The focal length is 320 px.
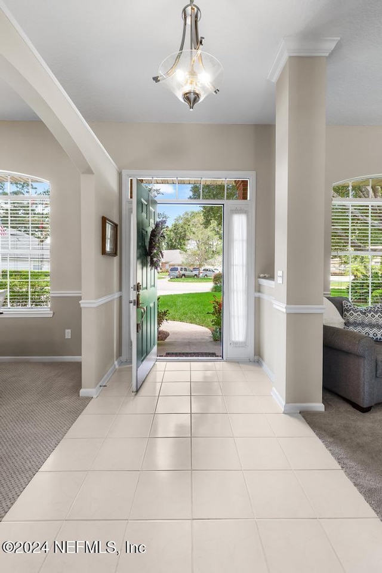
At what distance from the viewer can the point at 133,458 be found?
81.1 inches

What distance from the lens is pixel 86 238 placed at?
311 cm

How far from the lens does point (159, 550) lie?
54.7 inches

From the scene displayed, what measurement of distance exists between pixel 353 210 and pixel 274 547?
3.98m

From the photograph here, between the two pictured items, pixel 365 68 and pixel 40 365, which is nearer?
pixel 365 68

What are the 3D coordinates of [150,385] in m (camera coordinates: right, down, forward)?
(-0.43, 1.06, 3.36)

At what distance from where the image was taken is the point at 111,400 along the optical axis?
299 centimetres

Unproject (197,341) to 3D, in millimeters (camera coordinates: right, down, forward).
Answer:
(147, 1185, 6789)

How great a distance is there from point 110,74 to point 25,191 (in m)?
1.99

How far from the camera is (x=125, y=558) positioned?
4.45 feet

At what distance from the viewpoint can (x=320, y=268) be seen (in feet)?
9.07

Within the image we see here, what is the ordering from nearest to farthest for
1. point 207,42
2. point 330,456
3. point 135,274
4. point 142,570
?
point 142,570, point 330,456, point 207,42, point 135,274

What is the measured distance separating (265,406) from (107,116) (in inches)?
149

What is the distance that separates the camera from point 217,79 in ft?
7.02

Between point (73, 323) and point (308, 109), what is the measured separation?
360 centimetres

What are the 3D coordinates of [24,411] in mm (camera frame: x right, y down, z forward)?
(-1459, 1093, 2766)

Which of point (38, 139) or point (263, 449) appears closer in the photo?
point (263, 449)

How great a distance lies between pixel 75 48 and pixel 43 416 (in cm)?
315

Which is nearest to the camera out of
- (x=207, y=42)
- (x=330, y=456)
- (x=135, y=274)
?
(x=330, y=456)

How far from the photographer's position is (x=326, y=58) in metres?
2.75

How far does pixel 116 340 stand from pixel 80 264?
3.65ft

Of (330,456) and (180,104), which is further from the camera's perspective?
(180,104)

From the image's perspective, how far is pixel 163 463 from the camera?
201 centimetres
